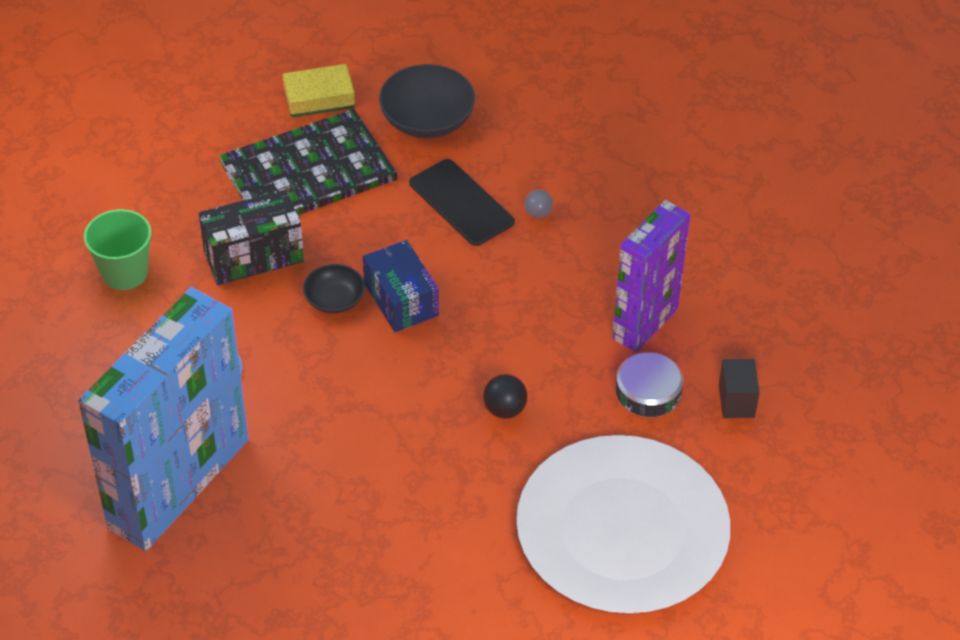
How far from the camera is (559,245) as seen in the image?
281.7 centimetres

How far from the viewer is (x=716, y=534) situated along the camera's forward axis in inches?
98.34

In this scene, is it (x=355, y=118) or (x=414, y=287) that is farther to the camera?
(x=355, y=118)

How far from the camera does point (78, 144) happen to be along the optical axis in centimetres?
293.0

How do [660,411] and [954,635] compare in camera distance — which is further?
[660,411]

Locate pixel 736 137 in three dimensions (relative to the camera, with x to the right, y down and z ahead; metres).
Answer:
(0.368, -0.262, 2.953)

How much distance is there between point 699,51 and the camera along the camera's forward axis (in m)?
3.07

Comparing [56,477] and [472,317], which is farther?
[472,317]

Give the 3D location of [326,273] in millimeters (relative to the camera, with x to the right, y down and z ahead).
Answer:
(-206, -62, 2763)

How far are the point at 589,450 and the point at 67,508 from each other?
649 mm

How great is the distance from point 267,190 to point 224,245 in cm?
17.4

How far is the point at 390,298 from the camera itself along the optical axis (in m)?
2.68

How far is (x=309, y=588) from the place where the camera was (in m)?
2.46

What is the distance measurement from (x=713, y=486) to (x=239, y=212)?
0.73 meters

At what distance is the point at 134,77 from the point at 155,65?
0.04 meters

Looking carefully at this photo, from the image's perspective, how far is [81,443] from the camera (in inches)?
102.12

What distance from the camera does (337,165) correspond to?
289.0 cm
